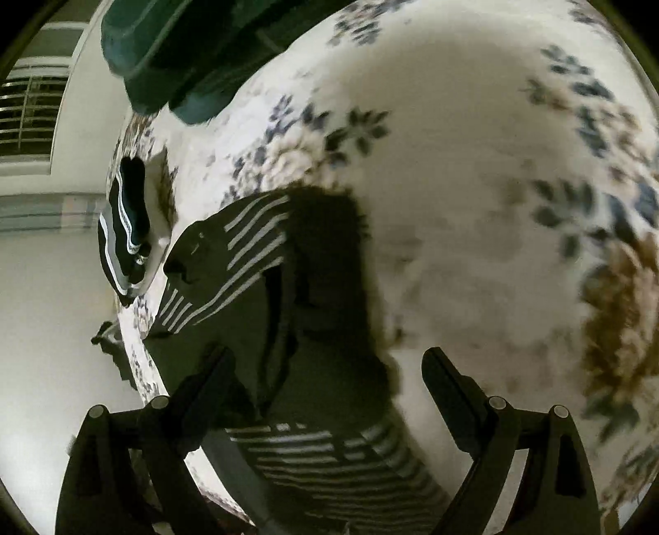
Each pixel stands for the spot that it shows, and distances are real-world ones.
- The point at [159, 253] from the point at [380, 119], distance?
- About 45.8 centimetres
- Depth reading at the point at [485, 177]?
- About 17.0 centimetres
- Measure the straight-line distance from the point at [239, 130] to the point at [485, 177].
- About 32.9 centimetres
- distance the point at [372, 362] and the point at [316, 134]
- About 24.6 centimetres
